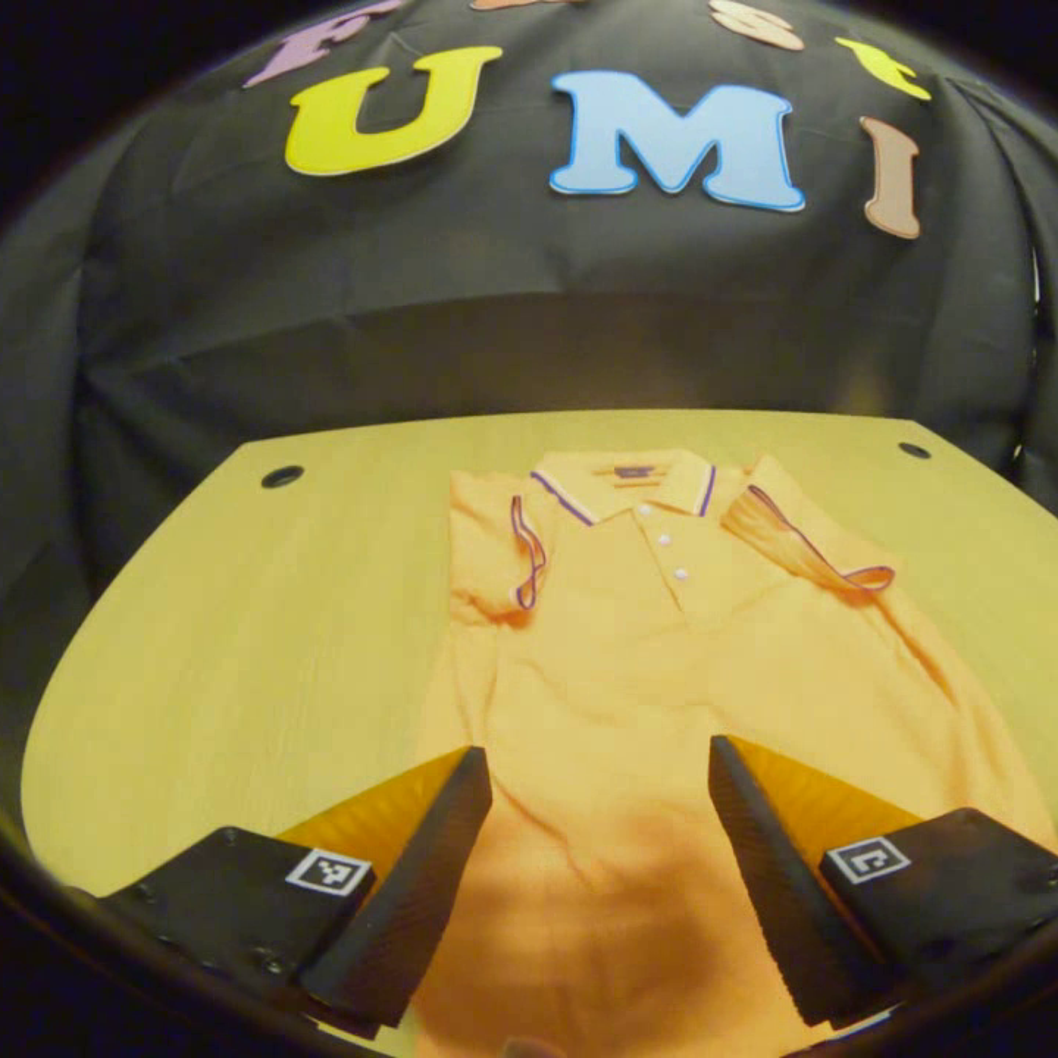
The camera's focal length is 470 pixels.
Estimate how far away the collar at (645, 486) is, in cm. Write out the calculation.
Actual size ≈ 16.2 cm
Edge pixels: (547, 489), (713, 484)
Apparent size = √((713 - 547)² + (489 - 484)²) = 166 px
Distance from the camera = focal length × actual size / apparent size = 470 × 16.2 / 166 = 45.9 cm
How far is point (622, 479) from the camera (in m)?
0.454
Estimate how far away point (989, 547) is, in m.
0.380
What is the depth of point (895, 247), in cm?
52.3
